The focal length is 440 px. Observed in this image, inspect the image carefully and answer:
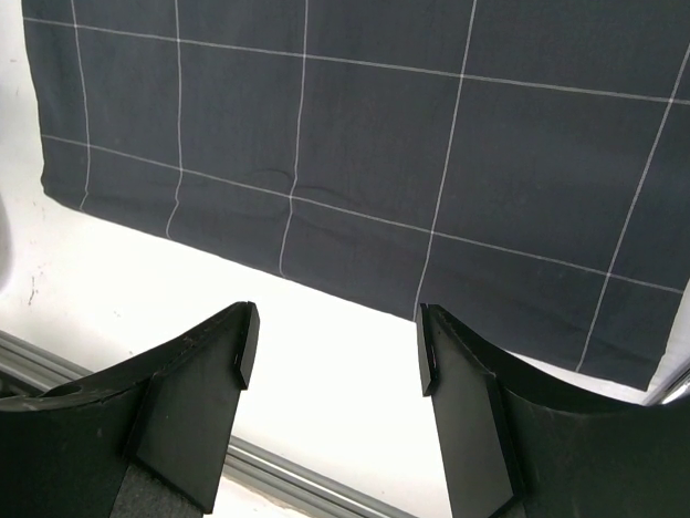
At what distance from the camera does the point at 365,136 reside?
0.26 meters

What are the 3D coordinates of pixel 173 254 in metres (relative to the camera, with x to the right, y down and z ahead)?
(-0.143, -0.004, 0.362)

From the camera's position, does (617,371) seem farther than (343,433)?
No

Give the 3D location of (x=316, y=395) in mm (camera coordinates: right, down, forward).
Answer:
(-22, 108, 346)

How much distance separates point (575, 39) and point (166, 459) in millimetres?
240

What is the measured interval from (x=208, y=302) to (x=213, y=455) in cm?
26.3

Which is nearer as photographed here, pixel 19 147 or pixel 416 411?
pixel 416 411

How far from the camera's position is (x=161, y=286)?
0.38 meters

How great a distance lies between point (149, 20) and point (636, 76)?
30.2 centimetres

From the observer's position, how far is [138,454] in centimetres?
7.3

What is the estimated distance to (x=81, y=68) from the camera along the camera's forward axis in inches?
13.22

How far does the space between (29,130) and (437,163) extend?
1.203ft

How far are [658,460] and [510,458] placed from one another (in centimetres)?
3.0

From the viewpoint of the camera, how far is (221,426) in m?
0.12

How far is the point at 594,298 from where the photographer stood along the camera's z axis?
236mm

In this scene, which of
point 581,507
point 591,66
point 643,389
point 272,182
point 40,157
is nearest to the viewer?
point 581,507

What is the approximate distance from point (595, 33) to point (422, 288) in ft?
0.53

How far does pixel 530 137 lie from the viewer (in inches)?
8.99

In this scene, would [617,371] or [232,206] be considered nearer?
[617,371]

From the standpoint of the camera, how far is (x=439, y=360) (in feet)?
0.40

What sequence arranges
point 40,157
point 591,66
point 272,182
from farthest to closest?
point 40,157
point 272,182
point 591,66

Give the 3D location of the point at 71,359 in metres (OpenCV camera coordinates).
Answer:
(-0.297, 0.108, 0.472)

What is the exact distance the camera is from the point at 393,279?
0.919 feet
